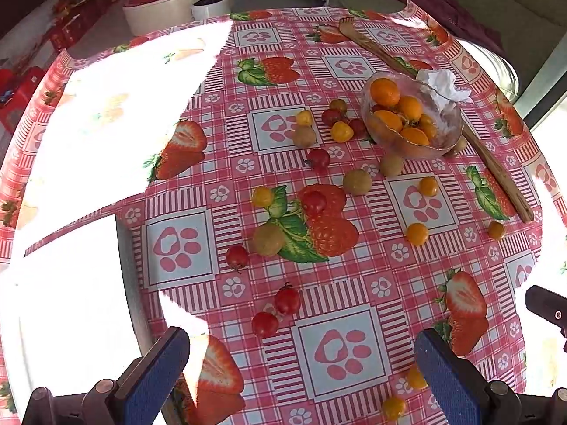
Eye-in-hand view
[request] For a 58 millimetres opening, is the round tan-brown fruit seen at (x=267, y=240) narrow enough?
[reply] yes
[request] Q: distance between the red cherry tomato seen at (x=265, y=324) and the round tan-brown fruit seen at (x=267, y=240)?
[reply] The distance from the red cherry tomato seen at (x=265, y=324) to the round tan-brown fruit seen at (x=267, y=240) is 68 millimetres.
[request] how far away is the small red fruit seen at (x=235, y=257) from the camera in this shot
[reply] The small red fruit seen at (x=235, y=257) is at a depth of 218 millimetres.
